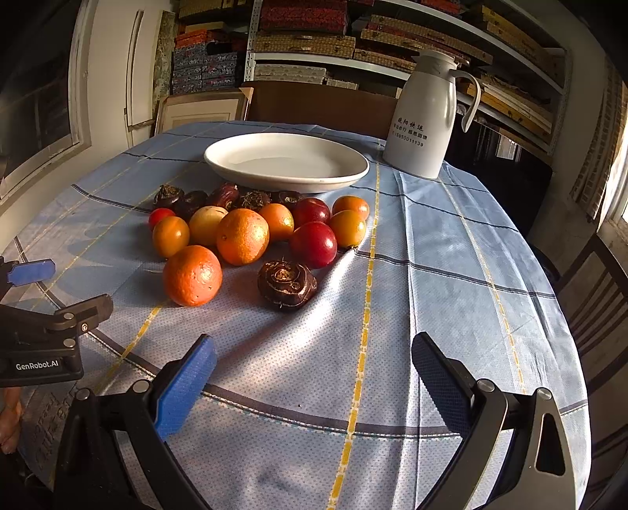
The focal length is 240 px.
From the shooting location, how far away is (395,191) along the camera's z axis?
0.368 meters

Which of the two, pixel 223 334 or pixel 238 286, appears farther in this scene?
pixel 238 286

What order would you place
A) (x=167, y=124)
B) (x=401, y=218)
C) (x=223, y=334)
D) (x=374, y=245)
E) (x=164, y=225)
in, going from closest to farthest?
(x=223, y=334) < (x=164, y=225) < (x=374, y=245) < (x=401, y=218) < (x=167, y=124)

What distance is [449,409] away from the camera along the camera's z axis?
6.7cm

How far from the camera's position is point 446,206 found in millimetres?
369

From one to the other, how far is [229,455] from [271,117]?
138.3 cm

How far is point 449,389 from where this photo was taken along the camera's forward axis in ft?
0.228

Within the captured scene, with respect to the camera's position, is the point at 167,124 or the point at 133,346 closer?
the point at 133,346

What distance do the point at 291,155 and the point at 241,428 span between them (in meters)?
0.421

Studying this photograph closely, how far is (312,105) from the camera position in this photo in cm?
105.8

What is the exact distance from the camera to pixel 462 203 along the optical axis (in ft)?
1.282

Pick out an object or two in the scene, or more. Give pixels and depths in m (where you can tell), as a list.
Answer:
- empty white oval plate [236,165]
- white thermos jug [426,114]: 0.375 m
- wooden chair [597,290]

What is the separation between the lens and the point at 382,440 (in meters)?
0.108

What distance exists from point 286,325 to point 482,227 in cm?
35.9

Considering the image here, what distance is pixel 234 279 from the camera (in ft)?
0.620

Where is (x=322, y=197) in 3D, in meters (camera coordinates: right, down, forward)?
(0.009, -0.091, 0.309)

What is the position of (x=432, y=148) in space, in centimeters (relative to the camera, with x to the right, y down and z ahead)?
(24.1, -24.7, 41.4)

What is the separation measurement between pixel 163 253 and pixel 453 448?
267mm
